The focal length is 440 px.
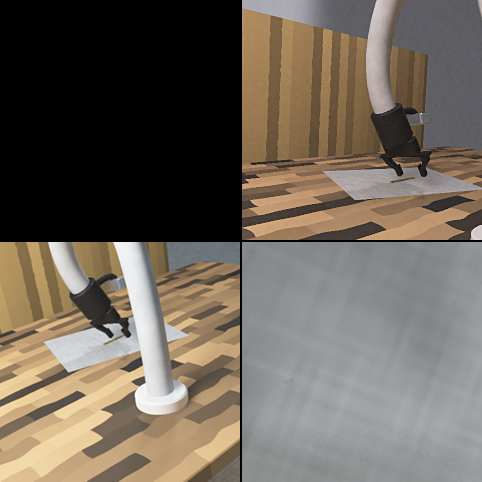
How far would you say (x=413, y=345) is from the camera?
0.416 feet

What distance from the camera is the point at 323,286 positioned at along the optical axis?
123 mm

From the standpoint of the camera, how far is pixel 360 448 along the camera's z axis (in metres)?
0.124

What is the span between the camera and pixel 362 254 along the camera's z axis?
0.125 metres

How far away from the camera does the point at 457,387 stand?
12.9 centimetres

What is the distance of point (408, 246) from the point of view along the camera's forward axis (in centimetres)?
12.7
